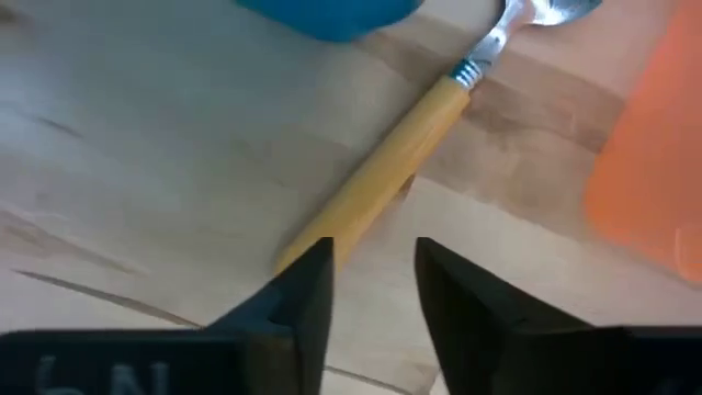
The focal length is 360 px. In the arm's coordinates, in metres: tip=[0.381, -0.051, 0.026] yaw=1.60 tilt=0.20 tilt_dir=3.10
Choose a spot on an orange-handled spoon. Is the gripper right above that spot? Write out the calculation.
Orange-handled spoon: pixel (383, 175)
Going straight down, the gripper lands at: (375, 227)
Offset right in the picture ≈ 0.003 m
Offset up in the picture ≈ 0.022 m
Picture right, in the arm's axes = (cos(yaw), sin(yaw)) = (cos(1.60), sin(1.60)) = (-0.029, 1.000)
Picture up, in the arm's axes = (-sin(yaw), cos(yaw)) = (-1.000, -0.029)
Move = offset right · picture right + offset up · picture up = 0.003 · (-0.029, 1.000) + 0.022 · (-1.000, -0.029) = (-0.022, 0.002) m
Goal = tip + move = (0.381, -0.051) + (-0.022, 0.002) = (0.359, -0.049) m
Length of the move = √((-0.022)² + 0.002²) = 0.022 m
Lined up (within 0.02 m)? 0.022 ≥ 0.02, so no
